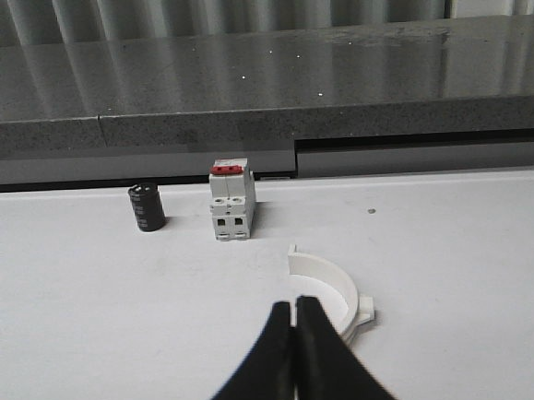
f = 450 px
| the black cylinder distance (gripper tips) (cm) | 39 |
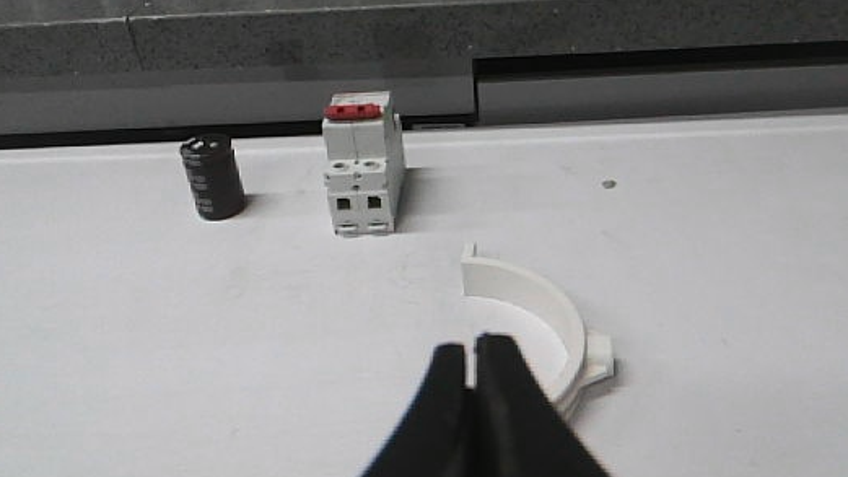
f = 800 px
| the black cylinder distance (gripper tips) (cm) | 39 |
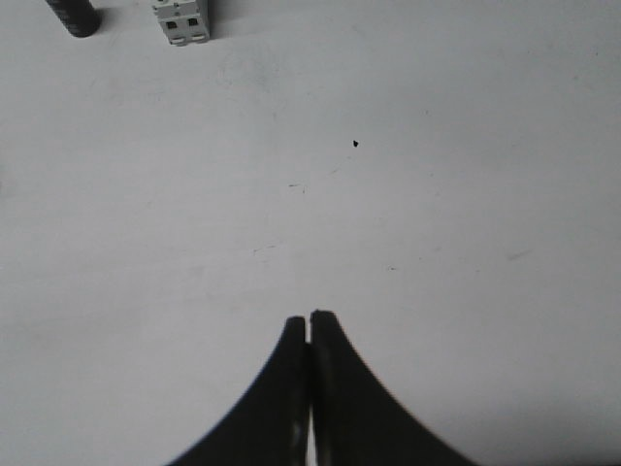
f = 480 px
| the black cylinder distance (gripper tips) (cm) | 40 |
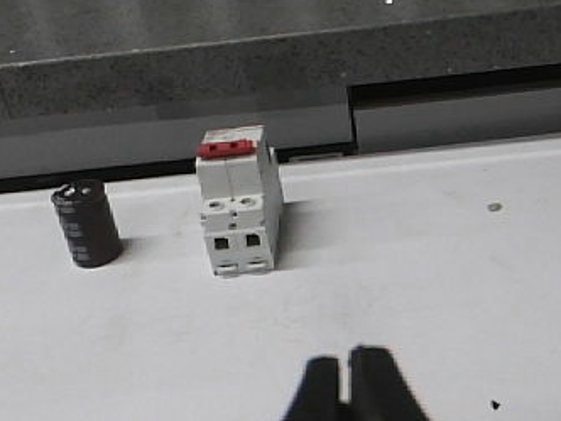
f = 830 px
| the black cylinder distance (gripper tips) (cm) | 39 |
